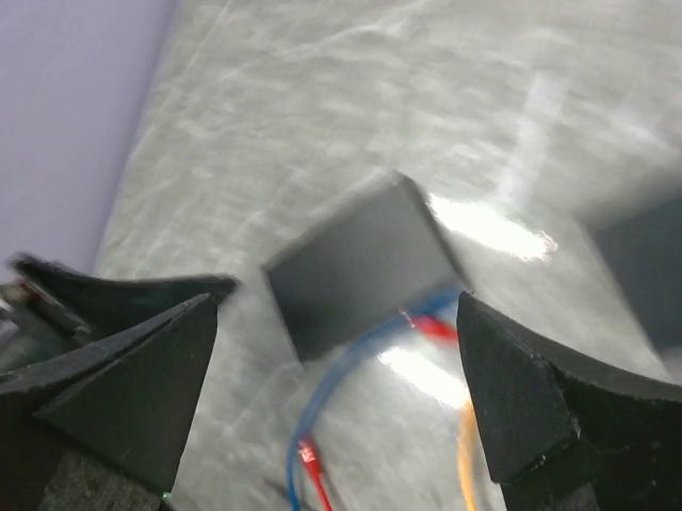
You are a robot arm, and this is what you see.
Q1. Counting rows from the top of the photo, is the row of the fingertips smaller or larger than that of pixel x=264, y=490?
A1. Smaller

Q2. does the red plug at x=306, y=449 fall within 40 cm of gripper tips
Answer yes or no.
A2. Yes

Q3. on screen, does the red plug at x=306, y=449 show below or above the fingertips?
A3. Below

